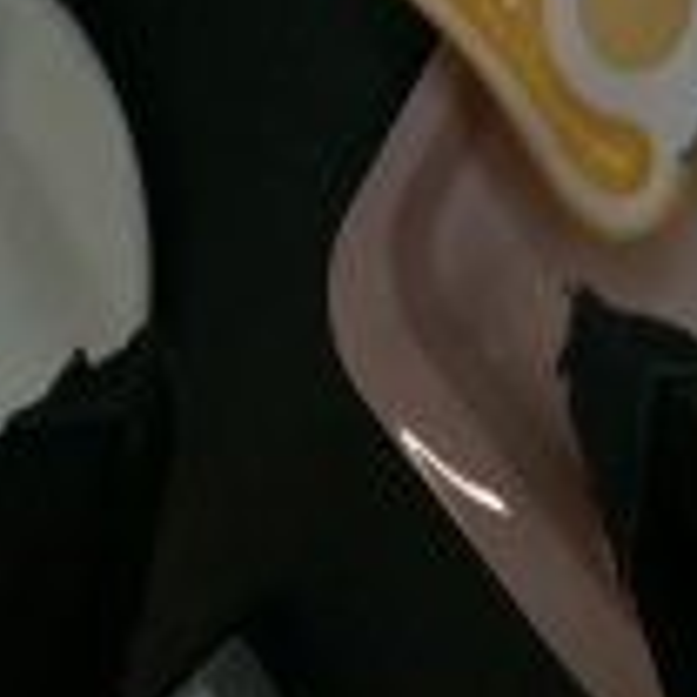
What's the distance from my viewpoint to the plate at (x=36, y=217), in cm? Roughly is fine.
Answer: Depth: 20 centimetres.
What is the distance between the camera and pixel (x=586, y=258), in cm? Roughly is fine.
Answer: 18 centimetres, roughly.
For the log: distance between the plate at (x=36, y=217) and pixel (x=586, y=258), in cm? Roughly is fine.
Answer: About 10 centimetres.
For the log: distance between pixel (x=244, y=278) and pixel (x=325, y=3), in cm? Roughly is fine.
Answer: About 4 centimetres apart.
